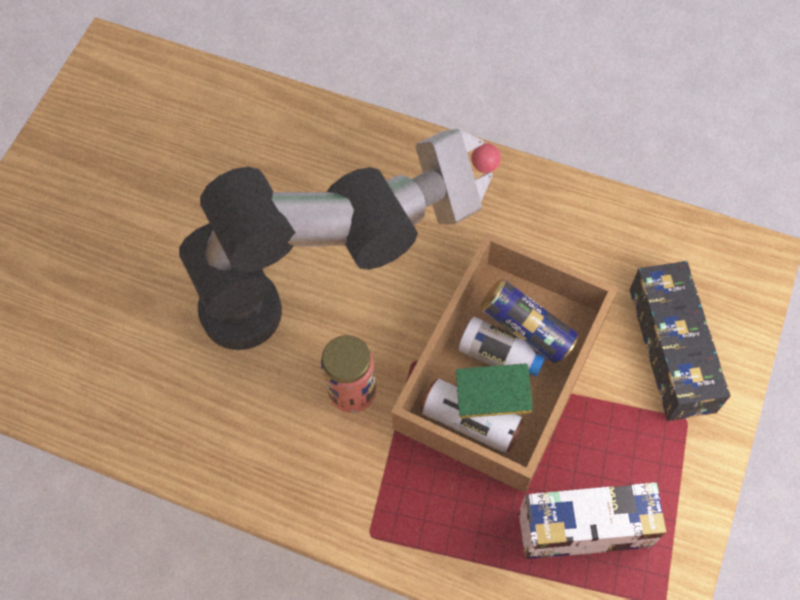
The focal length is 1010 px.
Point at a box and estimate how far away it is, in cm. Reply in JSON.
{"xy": [591, 520], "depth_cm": 124.0}
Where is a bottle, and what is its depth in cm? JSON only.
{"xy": [498, 347], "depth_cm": 138.4}
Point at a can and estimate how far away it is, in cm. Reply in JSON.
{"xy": [475, 427], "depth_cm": 134.3}
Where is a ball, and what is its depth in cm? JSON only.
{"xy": [486, 158], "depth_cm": 142.2}
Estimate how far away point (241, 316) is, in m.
1.404
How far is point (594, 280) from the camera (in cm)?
140.1
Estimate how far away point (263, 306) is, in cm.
144.0
